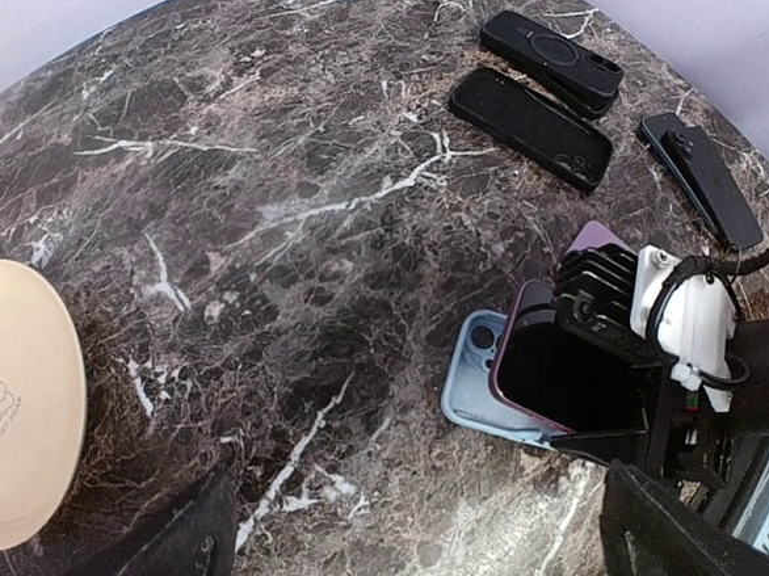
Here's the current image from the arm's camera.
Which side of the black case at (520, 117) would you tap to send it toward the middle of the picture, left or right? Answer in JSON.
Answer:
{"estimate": "right"}
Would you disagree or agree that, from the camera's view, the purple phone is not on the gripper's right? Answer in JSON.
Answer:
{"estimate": "disagree"}
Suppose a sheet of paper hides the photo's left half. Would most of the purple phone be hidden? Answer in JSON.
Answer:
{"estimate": "no"}
